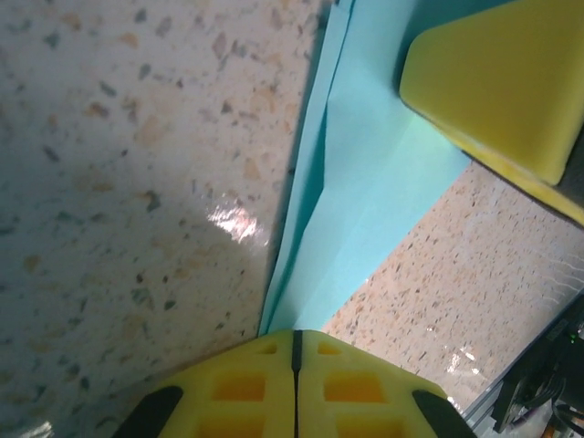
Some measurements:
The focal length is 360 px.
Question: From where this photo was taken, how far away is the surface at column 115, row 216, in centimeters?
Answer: 5.6 centimeters

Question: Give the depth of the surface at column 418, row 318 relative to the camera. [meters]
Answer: 0.142 meters

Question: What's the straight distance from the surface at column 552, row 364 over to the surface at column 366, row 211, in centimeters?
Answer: 34.4 centimeters

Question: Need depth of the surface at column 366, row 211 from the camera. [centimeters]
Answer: 9.6 centimeters

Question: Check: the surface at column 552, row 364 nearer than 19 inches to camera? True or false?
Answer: true

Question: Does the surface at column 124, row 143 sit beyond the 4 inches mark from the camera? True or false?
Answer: false

